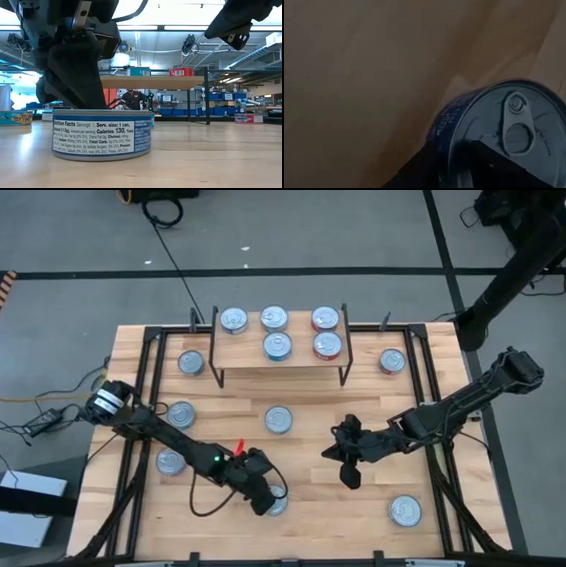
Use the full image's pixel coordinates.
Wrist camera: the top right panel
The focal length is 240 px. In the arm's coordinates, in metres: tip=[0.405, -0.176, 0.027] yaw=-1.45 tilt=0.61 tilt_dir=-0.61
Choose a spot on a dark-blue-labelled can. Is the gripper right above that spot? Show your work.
Dark-blue-labelled can: pixel (520, 144)
Spot straight below the gripper: (436, 148)
Offset right in the picture: about 0.029 m
Offset up in the picture: about 0.003 m
Picture right, in the arm's axes = (cos(yaw), sin(yaw)) = (cos(-1.45), sin(-1.45)) = (0.121, -0.993)
Picture up, in the arm's axes = (-sin(yaw), cos(yaw)) = (0.993, 0.121)
Move = offset right * picture right + offset up * picture up = 0.029 * (0.121, -0.993) + 0.003 * (0.993, 0.121) = (0.006, -0.028) m
New position = tip + move = (0.405, -0.176) + (0.006, -0.028) = (0.411, -0.204) m
Distance to move = sqrt(0.006^2 + (-0.028)^2) = 0.029 m
Lined up (within 0.02 m)? 0.029 >= 0.02, so no
